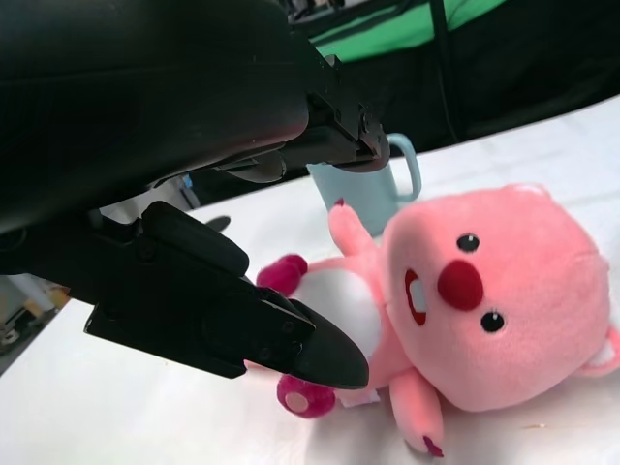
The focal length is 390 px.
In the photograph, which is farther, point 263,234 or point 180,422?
point 263,234

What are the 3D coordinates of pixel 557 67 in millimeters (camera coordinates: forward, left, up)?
(672, -428, 293)

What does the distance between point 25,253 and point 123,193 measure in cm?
2.2

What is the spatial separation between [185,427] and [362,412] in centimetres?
13.3

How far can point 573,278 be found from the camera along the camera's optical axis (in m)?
0.175

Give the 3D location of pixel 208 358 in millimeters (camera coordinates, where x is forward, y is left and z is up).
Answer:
(94, 26, -31)

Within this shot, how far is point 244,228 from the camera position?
1.667 feet

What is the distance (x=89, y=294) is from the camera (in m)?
0.080

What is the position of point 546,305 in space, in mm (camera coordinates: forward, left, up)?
(174, -106, -33)

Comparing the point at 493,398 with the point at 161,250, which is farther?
the point at 493,398

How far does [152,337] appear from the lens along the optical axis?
0.087 metres

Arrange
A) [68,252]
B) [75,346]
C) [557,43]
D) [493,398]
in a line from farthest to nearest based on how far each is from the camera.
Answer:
[557,43] → [75,346] → [493,398] → [68,252]

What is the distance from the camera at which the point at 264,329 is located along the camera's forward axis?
0.320 ft

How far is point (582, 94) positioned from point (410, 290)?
0.703m

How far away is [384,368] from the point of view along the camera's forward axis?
8.10 inches

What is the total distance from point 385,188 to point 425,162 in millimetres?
141

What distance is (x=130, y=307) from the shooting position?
84 mm

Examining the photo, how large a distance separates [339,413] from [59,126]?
0.768 feet

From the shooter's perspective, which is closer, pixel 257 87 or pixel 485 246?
pixel 257 87

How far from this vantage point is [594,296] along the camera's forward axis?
0.177 m

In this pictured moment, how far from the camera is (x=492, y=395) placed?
177 millimetres

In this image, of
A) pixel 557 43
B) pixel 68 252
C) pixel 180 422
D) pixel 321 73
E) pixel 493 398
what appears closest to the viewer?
pixel 68 252

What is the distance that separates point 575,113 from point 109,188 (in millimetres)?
516
